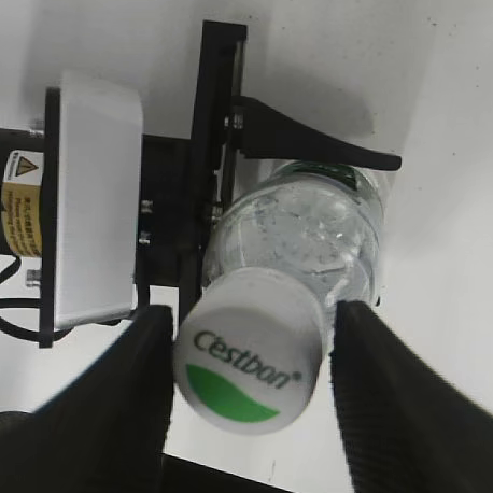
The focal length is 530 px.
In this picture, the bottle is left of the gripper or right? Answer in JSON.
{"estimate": "right"}
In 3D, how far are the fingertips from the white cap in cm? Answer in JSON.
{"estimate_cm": 1.7}
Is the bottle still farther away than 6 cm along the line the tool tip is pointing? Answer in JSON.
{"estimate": false}
